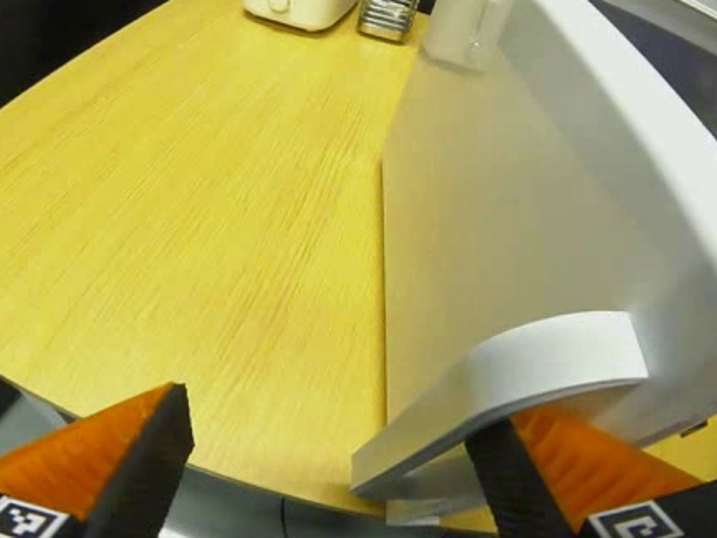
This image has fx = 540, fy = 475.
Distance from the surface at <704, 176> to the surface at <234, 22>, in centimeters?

approximately 66.7 centimeters

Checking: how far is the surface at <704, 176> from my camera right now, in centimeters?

approximately 11.0 centimeters

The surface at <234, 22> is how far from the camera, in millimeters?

approximately 620 millimeters

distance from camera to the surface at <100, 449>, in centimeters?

approximately 11.1 centimeters

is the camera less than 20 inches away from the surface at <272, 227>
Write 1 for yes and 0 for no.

1

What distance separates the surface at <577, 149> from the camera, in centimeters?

approximately 15.7 centimeters

